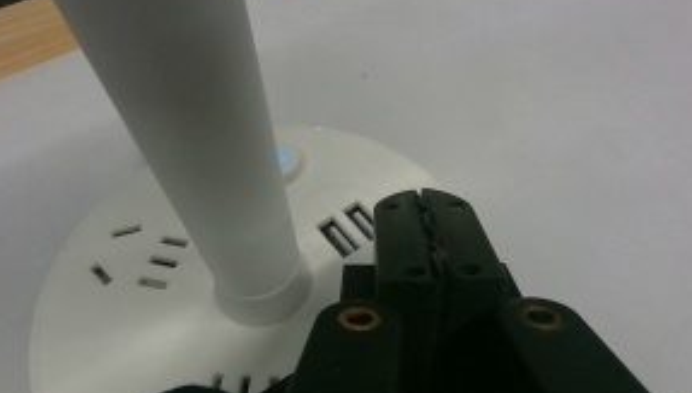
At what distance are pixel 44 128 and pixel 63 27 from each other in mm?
90

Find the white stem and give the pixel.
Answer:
[184, 133]

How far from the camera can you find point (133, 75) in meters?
0.07

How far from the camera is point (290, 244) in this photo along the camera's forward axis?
0.12 m

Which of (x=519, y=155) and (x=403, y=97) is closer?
(x=519, y=155)

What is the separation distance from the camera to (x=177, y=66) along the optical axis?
0.226ft

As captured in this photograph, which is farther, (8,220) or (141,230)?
(8,220)

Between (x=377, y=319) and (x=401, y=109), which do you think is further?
(x=401, y=109)

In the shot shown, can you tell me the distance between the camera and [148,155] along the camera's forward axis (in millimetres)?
85

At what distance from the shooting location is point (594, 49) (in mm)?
233

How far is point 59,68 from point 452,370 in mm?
231

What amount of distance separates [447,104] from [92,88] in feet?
0.50

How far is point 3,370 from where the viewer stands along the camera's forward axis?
0.506 ft

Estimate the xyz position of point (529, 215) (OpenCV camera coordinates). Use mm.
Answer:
(63, 7, 178)

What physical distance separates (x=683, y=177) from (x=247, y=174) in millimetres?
170

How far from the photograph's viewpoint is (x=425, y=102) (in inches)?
8.49

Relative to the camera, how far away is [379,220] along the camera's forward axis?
9.7 cm

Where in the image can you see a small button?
[288, 157]

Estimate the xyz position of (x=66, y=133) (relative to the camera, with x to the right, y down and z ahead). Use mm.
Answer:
(-111, -25, 214)
